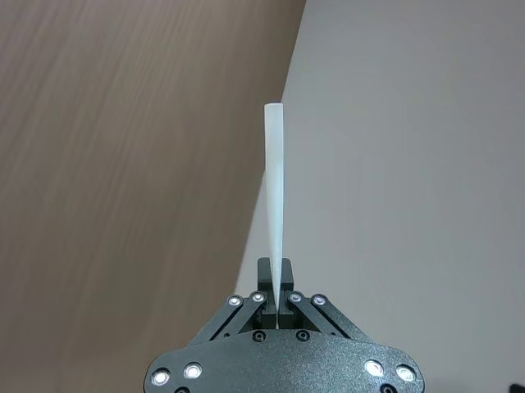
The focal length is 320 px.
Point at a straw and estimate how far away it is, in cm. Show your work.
Position in the image: (276, 189)
Endpoints: (273, 103), (278, 304)
Apparent size = sqrt((278 - 273)^2 + (304 - 103)^2) = 201 px
Physical size: about 9.7 cm
Depth = focal length * physical size / apparent size = 320 * 9.7 / 201 = 15.4 cm
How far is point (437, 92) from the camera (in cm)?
55.8
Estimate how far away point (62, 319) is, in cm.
34.0
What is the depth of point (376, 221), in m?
0.529
